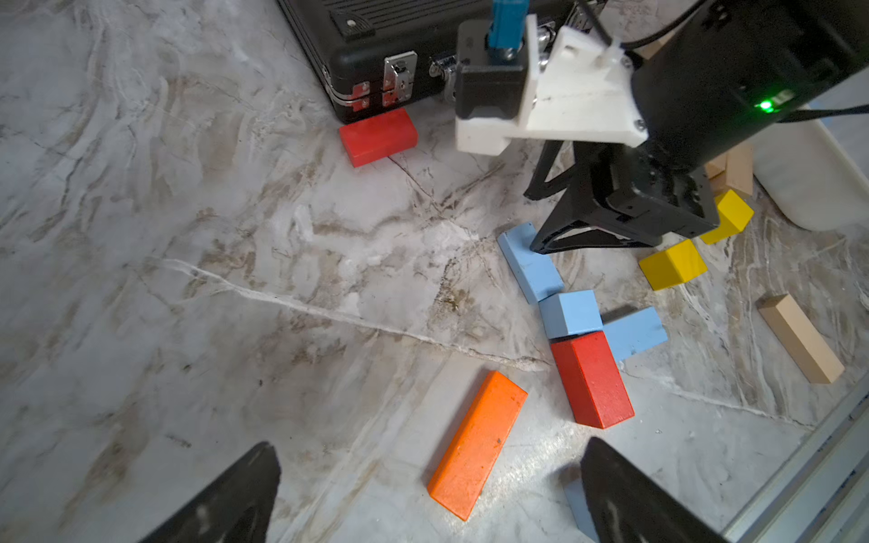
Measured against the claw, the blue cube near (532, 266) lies right.
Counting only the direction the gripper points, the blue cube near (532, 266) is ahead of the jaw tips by 16.5 cm.
